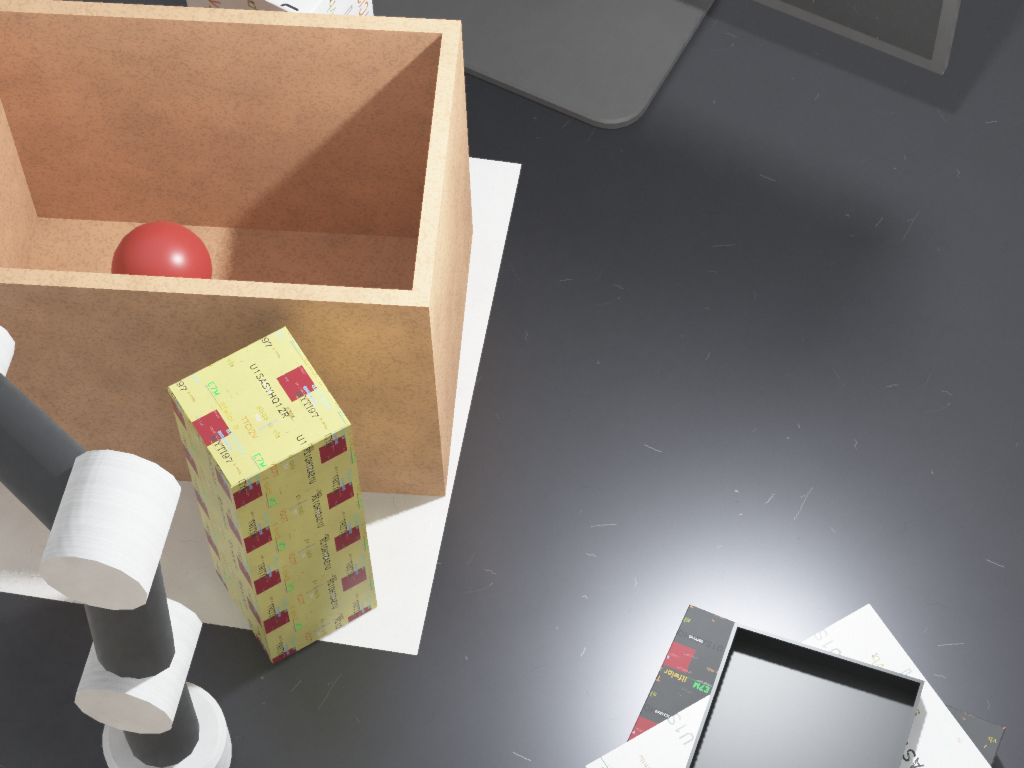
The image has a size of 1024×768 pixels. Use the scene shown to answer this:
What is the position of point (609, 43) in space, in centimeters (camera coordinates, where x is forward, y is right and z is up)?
(176.0, 6.7, 23.4)

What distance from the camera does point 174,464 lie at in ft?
5.20

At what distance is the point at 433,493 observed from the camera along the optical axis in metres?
1.59

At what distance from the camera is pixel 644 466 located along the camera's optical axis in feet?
5.25

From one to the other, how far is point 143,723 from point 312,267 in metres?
0.40

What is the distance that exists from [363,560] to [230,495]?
15.6 centimetres

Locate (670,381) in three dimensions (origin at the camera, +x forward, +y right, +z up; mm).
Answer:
(1633, 101, 2)

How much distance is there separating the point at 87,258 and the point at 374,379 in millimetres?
301

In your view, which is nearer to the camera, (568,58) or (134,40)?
(134,40)

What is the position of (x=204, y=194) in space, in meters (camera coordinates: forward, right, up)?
(1.665, -0.200, 0.123)

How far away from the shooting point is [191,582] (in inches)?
61.65

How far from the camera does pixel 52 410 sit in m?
1.54

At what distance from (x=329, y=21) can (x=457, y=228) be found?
152 millimetres

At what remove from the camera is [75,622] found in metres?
1.55

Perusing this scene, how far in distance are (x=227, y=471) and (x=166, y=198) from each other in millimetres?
371

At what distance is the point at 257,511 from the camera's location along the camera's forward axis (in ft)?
4.53

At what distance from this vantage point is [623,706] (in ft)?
4.98

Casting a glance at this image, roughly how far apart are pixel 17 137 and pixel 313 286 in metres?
0.31

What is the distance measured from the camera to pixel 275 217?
66.19 inches

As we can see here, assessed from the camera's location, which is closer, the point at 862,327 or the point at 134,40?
the point at 134,40
